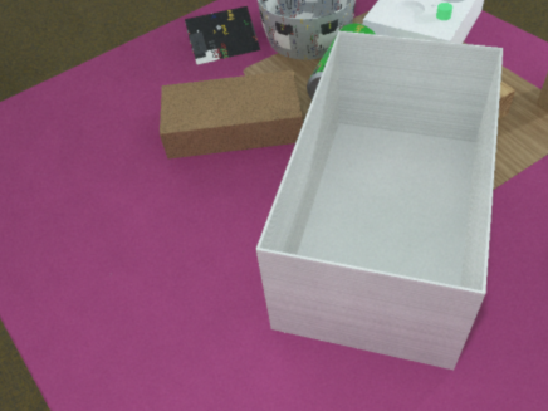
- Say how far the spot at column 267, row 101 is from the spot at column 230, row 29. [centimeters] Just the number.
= 21.6
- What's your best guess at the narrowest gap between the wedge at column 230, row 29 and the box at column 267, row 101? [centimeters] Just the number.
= 10.1
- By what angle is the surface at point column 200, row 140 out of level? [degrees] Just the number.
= 90
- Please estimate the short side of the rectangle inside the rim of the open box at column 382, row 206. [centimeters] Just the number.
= 17.5
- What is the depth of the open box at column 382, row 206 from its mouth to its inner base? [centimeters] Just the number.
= 13.7
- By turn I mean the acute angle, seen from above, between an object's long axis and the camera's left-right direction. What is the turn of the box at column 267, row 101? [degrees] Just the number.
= 5
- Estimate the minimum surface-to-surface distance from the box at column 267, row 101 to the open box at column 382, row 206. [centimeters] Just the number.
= 3.5
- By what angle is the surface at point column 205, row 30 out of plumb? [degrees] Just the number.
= 65
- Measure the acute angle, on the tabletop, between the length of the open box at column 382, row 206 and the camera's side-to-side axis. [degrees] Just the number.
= 73
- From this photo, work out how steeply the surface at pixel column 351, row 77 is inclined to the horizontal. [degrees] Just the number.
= 90
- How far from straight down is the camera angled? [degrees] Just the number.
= 40
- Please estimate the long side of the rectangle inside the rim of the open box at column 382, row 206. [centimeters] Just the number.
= 30.6
